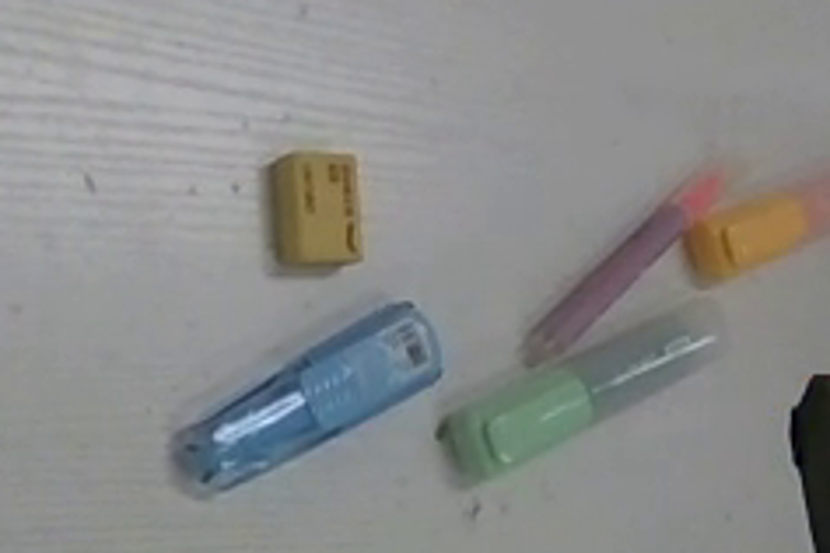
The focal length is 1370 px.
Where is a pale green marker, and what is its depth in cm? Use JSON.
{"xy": [558, 400], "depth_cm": 43.1}
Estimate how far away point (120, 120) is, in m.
0.379
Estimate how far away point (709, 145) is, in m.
0.505
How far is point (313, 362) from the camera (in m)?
0.390
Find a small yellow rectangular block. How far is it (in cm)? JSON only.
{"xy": [316, 183], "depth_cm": 39.8}
